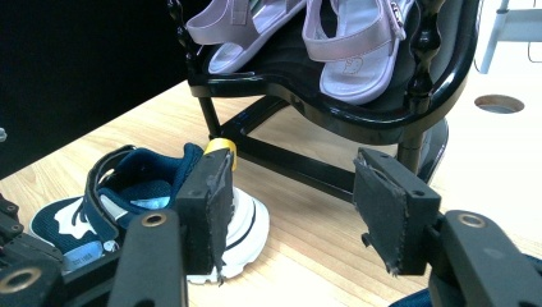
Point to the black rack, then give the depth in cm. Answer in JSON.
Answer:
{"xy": [358, 118], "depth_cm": 19.2}

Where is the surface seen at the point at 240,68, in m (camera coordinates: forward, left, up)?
(0.284, 0.030, 0.086)

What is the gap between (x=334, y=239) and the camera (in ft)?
0.78

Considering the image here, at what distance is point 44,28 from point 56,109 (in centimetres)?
26.3

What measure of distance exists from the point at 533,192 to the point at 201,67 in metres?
0.35

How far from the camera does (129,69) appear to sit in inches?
43.92

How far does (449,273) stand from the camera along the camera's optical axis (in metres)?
0.06

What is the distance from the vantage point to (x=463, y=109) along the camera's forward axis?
350 mm

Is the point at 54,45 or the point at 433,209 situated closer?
the point at 433,209

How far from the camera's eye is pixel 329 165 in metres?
0.29

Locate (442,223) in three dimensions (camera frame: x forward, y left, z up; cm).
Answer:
(6.9, -4.3, -1.8)

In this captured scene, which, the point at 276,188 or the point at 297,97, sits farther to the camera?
the point at 276,188

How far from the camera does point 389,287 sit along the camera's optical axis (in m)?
0.20

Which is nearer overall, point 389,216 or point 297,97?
point 389,216

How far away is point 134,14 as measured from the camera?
1.07 metres

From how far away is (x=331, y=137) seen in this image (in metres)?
0.35

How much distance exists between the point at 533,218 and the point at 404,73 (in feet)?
0.52

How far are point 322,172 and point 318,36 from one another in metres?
0.13
